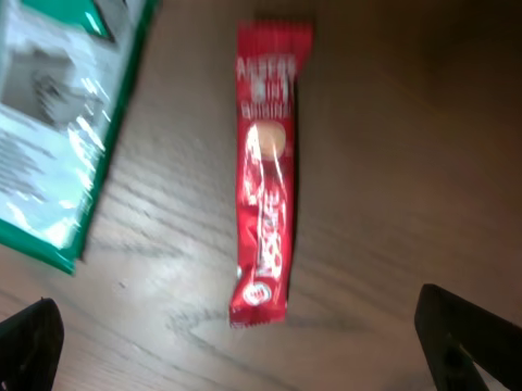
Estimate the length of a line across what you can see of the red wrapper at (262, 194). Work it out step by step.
True size ≈ 15.3 cm
Edges: (253, 324), (276, 23)
Apparent size = √((276 − 253)² + (324 − 23)²) = 302 px
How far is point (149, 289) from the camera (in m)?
0.21
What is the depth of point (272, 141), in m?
0.16
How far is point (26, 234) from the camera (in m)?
0.20
